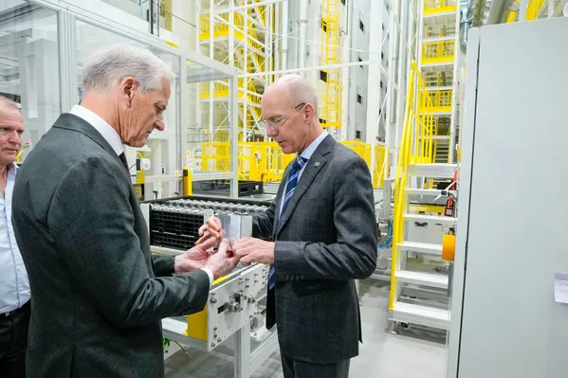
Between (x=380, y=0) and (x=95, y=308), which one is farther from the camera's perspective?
(x=380, y=0)

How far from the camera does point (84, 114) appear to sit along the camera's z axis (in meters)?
1.02

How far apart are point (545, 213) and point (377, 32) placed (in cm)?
497

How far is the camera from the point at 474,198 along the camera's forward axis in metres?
1.42

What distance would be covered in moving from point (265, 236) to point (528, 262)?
1.13m

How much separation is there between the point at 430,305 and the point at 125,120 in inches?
153

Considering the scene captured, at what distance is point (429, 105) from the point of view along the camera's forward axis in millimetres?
6982

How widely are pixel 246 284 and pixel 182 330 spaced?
42cm

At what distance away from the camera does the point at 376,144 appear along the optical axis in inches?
228

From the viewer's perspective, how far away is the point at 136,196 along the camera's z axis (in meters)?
1.07

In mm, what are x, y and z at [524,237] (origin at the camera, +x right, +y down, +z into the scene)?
(825, 170, 1366)

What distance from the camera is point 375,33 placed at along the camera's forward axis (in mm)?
5808

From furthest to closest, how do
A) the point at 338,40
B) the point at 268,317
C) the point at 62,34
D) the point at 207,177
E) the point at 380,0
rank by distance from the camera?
the point at 338,40 → the point at 380,0 → the point at 207,177 → the point at 62,34 → the point at 268,317

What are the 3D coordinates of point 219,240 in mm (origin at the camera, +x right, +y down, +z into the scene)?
(-249, 199, 1488)

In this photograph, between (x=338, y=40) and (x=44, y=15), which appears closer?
(x=44, y=15)

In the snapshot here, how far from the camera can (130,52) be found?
1.05 metres

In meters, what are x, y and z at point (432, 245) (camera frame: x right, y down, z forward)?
(1.39, 0.54, 3.71)

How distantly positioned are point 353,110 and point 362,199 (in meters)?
9.46

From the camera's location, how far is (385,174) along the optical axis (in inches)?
184

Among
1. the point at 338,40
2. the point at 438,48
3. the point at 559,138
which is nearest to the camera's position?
the point at 559,138

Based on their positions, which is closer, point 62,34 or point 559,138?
point 559,138

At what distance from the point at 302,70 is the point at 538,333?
596 centimetres

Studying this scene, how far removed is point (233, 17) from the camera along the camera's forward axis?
7.75 metres
